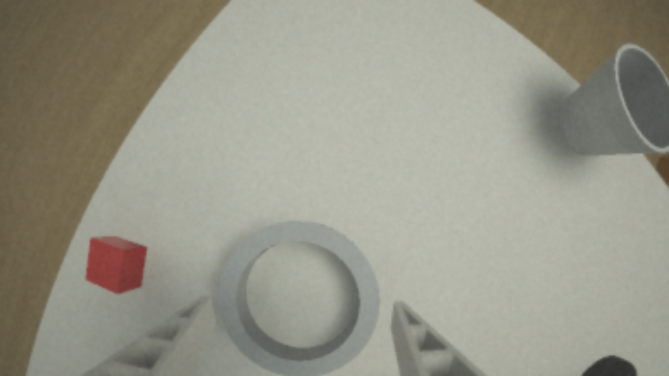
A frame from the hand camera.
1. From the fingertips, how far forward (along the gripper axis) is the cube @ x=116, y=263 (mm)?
around 70 millimetres
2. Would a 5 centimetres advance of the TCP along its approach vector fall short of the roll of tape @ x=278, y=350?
yes
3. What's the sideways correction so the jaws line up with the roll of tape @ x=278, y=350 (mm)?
23 millimetres left
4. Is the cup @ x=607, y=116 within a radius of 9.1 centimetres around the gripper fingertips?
no
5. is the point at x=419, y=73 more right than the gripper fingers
yes
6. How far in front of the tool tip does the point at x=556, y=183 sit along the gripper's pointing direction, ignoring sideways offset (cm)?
around 11.5 centimetres
